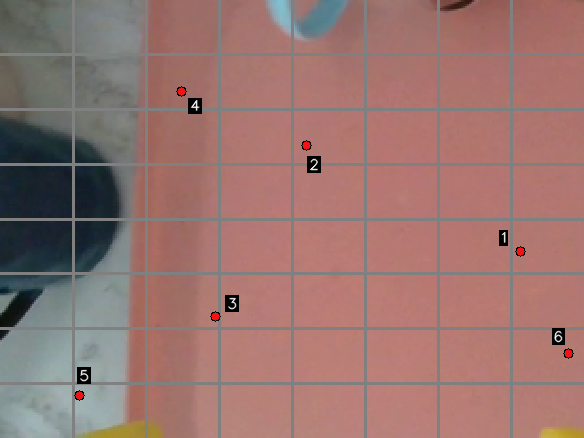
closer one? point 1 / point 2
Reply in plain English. In the depth comparison of point 1 and point 2, the closer one is point 1.
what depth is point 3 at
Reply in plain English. Relative to the camera, point 3 sits at a depth of 29.5 cm.
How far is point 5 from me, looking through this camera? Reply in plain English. From the viewpoint of this photo, point 5 is 33.2 cm away.
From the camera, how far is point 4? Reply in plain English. From the viewpoint of this photo, point 4 is 30.8 cm away.
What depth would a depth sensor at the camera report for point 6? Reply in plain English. As far as I can tell, point 6 is 22.6 cm from the camera.
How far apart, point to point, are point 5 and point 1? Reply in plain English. The estimated distance from point 1 to point 5 is 24.7 cm.
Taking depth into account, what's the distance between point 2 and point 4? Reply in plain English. The 3D distance between point 2 and point 4 comes to 7.6 cm.
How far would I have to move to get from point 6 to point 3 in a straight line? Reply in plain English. The distance of point 6 from point 3 is about 16.4 cm.
